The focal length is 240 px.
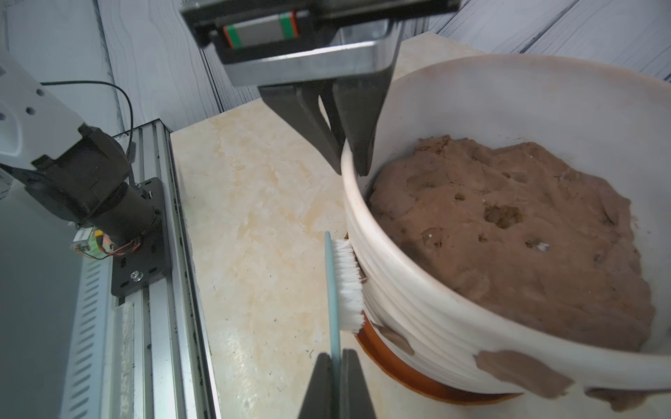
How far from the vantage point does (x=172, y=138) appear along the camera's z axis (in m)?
0.498

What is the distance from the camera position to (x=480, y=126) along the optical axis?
0.203 m

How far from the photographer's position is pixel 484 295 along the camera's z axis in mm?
131

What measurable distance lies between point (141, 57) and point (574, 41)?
804mm

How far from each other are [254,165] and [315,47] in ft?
1.184

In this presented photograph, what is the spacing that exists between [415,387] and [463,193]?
0.496ft

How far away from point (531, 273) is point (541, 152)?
10.5 cm

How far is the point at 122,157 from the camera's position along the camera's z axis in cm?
29.6

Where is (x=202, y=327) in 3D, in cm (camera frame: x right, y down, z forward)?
(-14.9, 11.6, 27.0)

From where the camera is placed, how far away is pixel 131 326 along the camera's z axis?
279 mm

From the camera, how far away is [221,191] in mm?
387

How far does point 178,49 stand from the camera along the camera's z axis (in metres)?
0.499

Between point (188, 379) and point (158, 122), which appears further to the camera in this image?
point (158, 122)

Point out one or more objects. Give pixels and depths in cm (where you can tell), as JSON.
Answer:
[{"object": "soil mound", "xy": [509, 247], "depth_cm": 14.5}, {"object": "rust-brown saucer", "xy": [399, 366]}, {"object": "dried mud", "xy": [519, 373], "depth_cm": 8.2}, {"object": "brush", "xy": [346, 286], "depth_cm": 11.0}]

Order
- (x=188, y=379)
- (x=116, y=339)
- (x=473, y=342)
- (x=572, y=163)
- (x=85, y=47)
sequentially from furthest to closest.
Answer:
(x=85, y=47), (x=116, y=339), (x=188, y=379), (x=572, y=163), (x=473, y=342)

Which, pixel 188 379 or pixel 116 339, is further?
pixel 116 339

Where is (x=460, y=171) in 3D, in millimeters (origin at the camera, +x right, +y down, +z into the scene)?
(100, -35, 182)

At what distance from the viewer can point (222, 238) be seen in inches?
13.13
